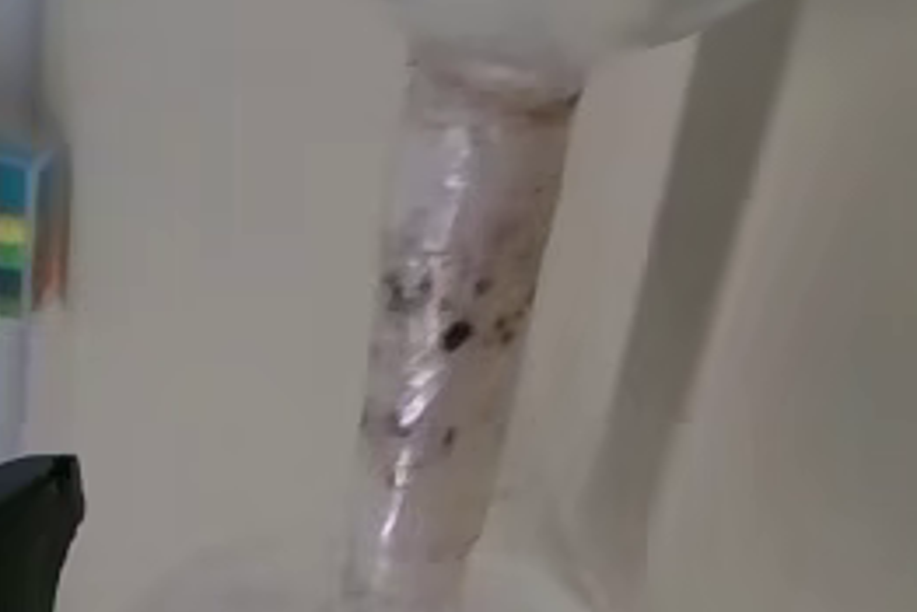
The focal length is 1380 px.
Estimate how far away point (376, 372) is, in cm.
13.7
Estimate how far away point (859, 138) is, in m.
0.127
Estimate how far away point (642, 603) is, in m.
0.165
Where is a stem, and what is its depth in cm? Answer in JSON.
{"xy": [481, 148], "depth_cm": 12.3}
